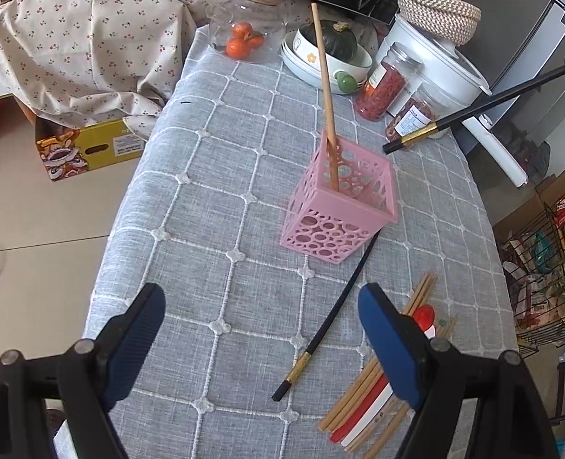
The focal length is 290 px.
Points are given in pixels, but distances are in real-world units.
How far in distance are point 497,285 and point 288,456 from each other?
0.43 metres

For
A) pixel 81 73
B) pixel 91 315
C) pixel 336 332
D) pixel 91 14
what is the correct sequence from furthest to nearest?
pixel 81 73 → pixel 91 14 → pixel 336 332 → pixel 91 315

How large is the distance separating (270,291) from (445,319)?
0.24 m

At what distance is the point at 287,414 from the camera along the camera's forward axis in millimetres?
206

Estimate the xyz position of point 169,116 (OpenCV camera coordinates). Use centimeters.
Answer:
(-14.5, -14.5, 32.7)

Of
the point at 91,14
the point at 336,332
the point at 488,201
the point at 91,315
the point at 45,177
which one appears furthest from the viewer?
the point at 488,201

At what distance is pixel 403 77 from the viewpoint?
39.2cm

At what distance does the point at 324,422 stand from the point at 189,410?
4.51 inches

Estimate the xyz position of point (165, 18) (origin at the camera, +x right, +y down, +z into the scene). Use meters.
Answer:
(-0.201, -0.372, 0.374)

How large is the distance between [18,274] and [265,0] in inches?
27.42

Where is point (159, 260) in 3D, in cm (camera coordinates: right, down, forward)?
(-10.8, 2.8, 23.4)

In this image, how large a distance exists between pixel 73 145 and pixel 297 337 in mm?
573

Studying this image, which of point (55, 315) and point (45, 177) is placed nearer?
point (55, 315)

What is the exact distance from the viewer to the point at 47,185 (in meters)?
0.50

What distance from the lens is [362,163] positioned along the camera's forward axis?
263 mm

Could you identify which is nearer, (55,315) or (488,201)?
(55,315)

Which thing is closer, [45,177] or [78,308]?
[78,308]

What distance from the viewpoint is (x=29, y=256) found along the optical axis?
16.62 inches

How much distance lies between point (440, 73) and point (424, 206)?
0.23m

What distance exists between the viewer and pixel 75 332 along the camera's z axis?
411mm

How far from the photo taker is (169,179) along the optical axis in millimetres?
277

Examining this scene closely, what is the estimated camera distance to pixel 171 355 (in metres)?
0.20

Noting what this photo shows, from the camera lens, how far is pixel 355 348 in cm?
25.9
